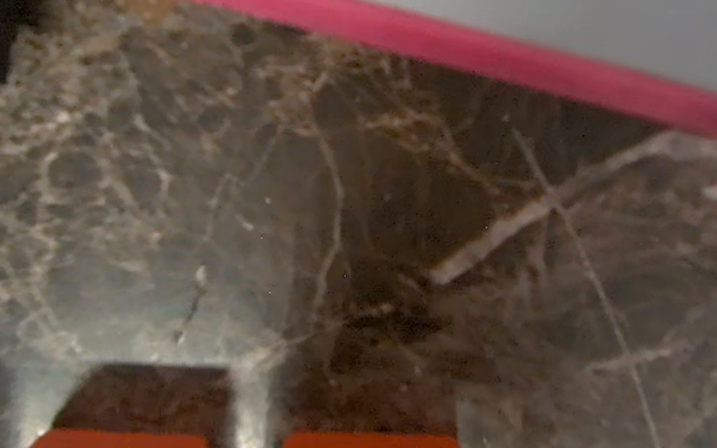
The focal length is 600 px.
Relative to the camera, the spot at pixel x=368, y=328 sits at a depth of 99 mm.
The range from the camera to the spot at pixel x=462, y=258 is 94 mm.
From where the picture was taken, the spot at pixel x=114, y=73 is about 89 mm away.
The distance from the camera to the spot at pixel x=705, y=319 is 95 mm.
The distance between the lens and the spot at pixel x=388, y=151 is 90 mm.
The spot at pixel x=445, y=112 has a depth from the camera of 87 mm.
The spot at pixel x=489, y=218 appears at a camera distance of 92 mm.
